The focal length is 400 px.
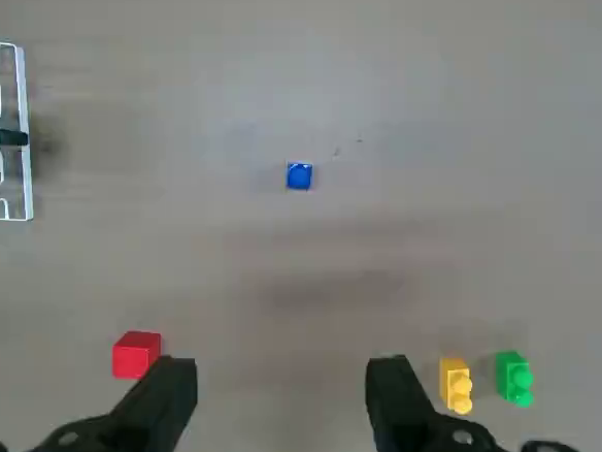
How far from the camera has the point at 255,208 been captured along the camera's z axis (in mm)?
557

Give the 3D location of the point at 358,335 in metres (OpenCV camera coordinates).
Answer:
(0.085, 0.163, 0.584)

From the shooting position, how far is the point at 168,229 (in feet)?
1.844

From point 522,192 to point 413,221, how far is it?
0.515 ft

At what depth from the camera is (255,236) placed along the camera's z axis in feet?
1.847

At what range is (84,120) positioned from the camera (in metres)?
0.542

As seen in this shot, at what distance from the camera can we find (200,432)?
1.996ft

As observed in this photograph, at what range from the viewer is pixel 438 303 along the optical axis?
0.576 meters

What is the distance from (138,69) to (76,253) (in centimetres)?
26.8

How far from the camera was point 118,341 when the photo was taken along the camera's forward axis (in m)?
0.551

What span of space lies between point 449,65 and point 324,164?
21.1 cm

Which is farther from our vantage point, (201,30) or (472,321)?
(472,321)

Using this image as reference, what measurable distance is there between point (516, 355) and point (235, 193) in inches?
18.62

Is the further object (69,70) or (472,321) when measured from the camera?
(472,321)

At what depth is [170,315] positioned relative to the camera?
580mm

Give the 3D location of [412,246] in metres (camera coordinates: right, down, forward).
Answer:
(0.159, 0.029, 0.564)

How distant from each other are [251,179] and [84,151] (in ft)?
0.752

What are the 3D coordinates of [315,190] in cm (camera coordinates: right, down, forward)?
(2.1, -4.9, 55.3)

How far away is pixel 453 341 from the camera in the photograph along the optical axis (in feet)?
1.916

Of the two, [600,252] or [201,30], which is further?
[600,252]

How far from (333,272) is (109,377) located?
0.372m
